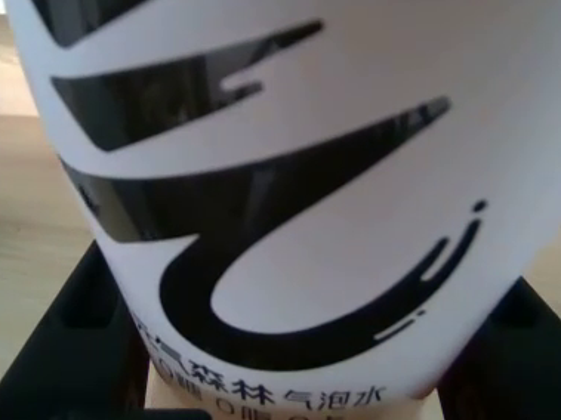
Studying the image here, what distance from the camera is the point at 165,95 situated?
0.147ft

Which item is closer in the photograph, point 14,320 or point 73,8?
point 73,8

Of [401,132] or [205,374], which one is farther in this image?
[205,374]

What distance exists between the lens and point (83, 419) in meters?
0.06

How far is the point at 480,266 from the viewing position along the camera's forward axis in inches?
2.38

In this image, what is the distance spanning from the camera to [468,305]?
0.218ft

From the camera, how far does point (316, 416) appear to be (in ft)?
0.25

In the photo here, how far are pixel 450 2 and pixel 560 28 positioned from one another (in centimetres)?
1.0

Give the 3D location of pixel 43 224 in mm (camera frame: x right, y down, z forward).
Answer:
(-216, 13, 427)

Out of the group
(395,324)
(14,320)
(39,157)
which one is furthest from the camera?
(39,157)

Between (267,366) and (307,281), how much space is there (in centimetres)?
1.8

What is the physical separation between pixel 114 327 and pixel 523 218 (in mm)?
62

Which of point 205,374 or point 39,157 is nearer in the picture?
point 205,374

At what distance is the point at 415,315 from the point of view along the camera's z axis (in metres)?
0.06

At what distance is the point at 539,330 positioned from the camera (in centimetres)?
8.3

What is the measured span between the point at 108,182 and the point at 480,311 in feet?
0.17

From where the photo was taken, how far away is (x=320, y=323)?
0.06 m

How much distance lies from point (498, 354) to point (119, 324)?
0.06 metres

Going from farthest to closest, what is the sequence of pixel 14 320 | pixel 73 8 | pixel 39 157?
pixel 39 157 > pixel 14 320 > pixel 73 8

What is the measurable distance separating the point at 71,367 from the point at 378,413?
0.05 meters

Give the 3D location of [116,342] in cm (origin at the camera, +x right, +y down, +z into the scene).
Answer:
(-2.6, 2.1, 7.6)

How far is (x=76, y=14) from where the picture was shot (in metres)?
0.04

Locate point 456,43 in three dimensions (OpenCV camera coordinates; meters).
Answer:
(0.015, -0.014, 0.041)
